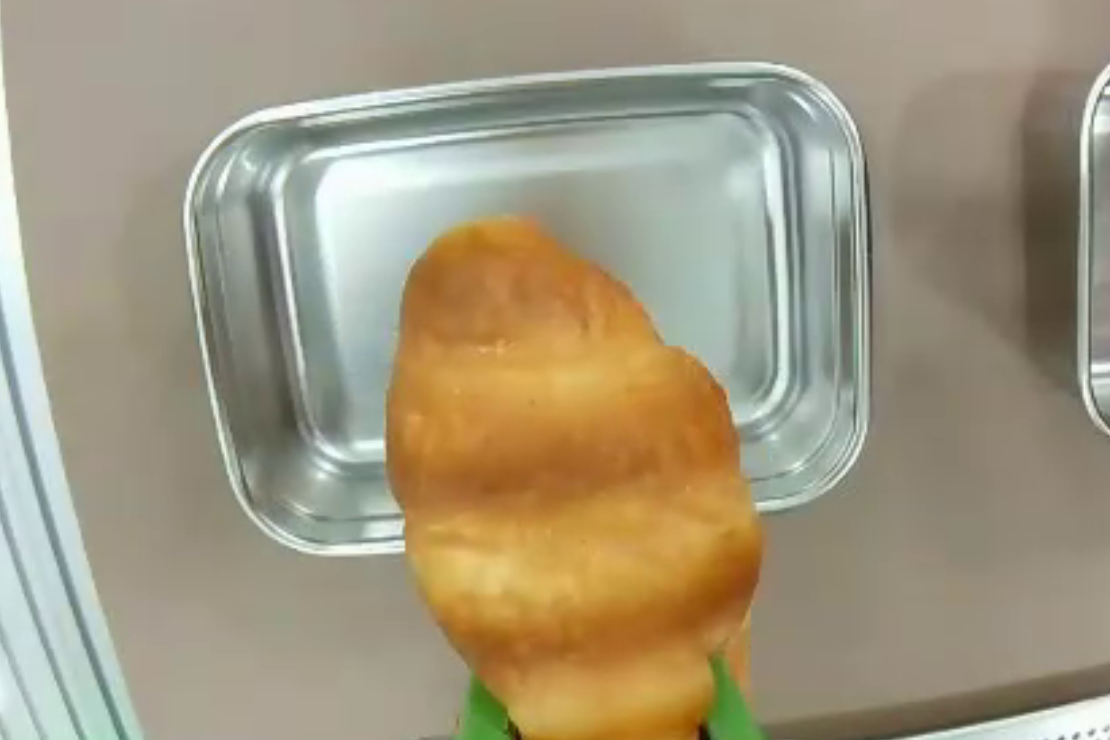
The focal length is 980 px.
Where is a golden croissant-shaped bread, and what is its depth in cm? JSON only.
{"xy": [584, 538], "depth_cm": 11.1}
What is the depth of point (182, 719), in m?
0.353
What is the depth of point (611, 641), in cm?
11.2
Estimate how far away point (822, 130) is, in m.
0.260
